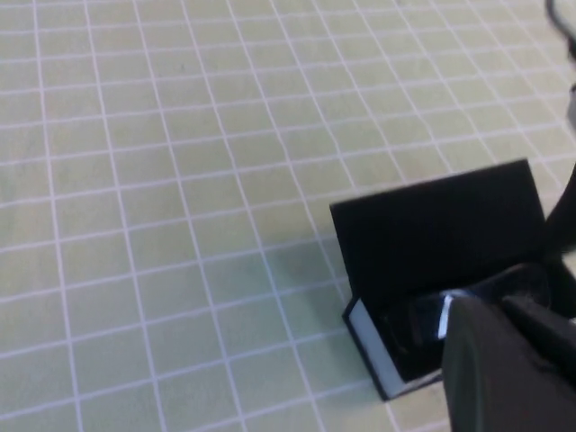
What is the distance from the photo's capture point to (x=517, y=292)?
384mm

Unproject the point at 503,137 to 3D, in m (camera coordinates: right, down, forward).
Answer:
(0.205, -0.081, 0.514)

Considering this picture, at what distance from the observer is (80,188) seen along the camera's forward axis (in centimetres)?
43.4

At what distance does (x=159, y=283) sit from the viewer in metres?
0.395

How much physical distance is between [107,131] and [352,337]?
269mm

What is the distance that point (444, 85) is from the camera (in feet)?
1.792

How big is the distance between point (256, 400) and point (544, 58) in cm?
47.9

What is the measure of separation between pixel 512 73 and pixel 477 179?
0.847 feet

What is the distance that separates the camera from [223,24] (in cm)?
56.7

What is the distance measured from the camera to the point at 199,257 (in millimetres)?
410

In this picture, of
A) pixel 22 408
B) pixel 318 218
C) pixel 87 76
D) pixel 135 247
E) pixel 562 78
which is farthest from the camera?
pixel 562 78

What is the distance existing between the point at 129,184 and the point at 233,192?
0.276 feet

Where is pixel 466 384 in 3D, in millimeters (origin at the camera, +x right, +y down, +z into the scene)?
(32, 29, 97)

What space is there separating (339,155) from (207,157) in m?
0.116

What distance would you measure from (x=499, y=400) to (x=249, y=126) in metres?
0.436

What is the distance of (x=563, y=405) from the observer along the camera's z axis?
7.2cm

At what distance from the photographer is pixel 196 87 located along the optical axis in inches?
20.13

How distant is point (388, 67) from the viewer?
555 mm

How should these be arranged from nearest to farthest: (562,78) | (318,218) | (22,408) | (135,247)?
(22,408), (135,247), (318,218), (562,78)

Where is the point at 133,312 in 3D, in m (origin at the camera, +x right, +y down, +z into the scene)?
(-0.105, 0.062, 0.381)

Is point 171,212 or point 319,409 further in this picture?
point 171,212

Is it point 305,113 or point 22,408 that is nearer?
point 22,408

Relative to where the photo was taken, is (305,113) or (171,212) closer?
(171,212)
